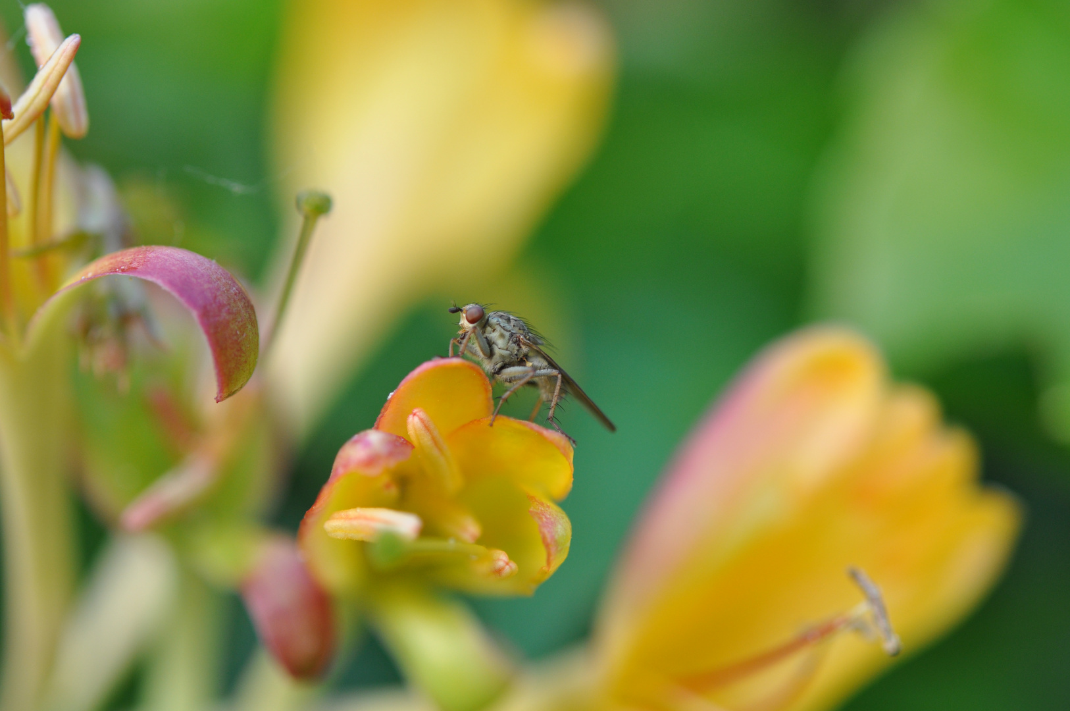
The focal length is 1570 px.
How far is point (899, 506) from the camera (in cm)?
7.4
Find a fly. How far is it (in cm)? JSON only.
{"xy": [516, 360], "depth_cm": 5.9}
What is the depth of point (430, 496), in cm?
5.7
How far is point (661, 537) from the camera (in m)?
0.075
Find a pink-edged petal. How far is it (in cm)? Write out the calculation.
Pixel: (755, 455)
Opposite edges: (600, 625), (868, 342)
Span in pixels = √((868 − 600)² + (625 − 342)²) = 390 px
True span ≈ 1.8 cm
Distance from the camera = focal length × true span ÷ span in pixels = 1570 × 1.8 ÷ 390 = 7.2 cm
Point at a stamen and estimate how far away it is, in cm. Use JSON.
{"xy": [809, 639], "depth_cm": 7.1}
